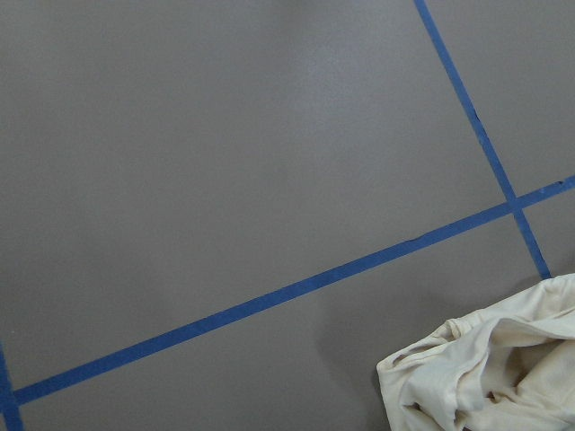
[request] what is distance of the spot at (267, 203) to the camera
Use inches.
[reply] Approximately 12.4 inches.
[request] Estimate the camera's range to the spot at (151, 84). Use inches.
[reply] Maybe 12.5 inches.
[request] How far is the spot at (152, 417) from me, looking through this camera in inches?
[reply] Roughly 10.9 inches.
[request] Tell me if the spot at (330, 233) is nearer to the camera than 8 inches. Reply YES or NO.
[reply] NO.
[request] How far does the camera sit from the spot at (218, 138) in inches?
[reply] About 12.6 inches from the camera.
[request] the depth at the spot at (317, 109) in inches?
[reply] Estimated at 13.2 inches.
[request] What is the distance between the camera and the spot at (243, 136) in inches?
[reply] Maybe 12.7 inches.
